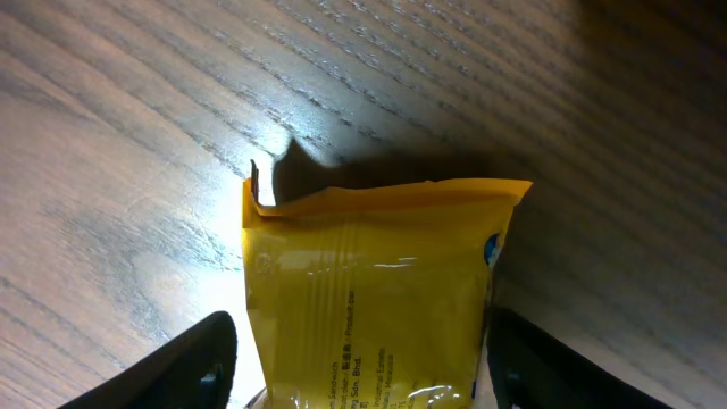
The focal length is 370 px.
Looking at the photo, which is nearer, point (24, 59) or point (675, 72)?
point (675, 72)

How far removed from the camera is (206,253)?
0.107 meters

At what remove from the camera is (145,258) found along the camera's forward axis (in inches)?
4.41

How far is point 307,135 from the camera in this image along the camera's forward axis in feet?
0.299

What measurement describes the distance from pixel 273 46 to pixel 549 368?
8.8 centimetres

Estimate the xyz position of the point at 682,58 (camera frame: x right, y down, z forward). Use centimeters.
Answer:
(6.4, -2.9, 7.3)

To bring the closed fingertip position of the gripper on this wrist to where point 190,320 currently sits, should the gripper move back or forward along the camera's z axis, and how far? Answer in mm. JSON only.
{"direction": "forward", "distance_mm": 22}

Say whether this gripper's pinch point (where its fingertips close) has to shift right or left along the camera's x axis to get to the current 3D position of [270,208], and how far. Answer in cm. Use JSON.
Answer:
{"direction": "left", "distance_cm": 1.9}

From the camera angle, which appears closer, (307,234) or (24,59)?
(307,234)

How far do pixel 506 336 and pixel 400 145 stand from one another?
5.0 centimetres

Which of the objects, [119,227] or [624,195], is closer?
[624,195]

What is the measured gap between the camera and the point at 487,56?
7.9 centimetres

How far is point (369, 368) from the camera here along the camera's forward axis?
0.073m

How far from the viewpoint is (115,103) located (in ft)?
0.320

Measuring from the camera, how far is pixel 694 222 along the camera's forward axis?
0.082m

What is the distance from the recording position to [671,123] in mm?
77

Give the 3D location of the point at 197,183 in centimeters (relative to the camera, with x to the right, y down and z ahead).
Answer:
(-4.5, -0.5, 10.1)

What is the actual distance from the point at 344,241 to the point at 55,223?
0.330 ft

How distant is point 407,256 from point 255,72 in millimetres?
57

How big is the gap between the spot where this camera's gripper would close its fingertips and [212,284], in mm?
48

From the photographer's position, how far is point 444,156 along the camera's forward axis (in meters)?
0.087

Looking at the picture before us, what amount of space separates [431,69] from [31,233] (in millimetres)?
132

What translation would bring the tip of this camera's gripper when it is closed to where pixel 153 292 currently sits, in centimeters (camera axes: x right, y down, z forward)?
(-6.5, -0.7, 2.1)

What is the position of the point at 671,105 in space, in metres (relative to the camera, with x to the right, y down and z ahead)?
(0.065, -0.020, 0.076)

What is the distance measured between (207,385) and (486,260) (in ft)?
0.222
